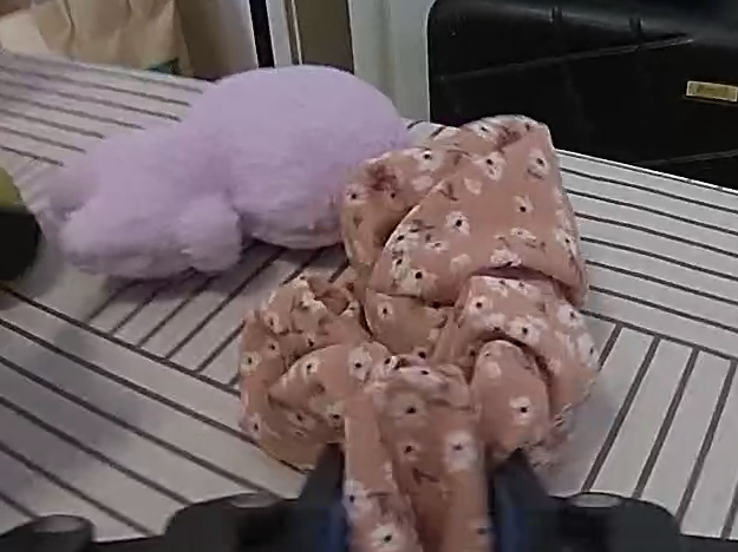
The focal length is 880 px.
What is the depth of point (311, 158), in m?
0.23
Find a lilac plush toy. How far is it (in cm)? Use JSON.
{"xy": [262, 156], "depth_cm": 22.9}
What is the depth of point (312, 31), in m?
1.35
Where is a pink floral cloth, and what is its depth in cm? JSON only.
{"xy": [419, 385], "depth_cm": 12.3}
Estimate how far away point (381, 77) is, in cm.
117.0
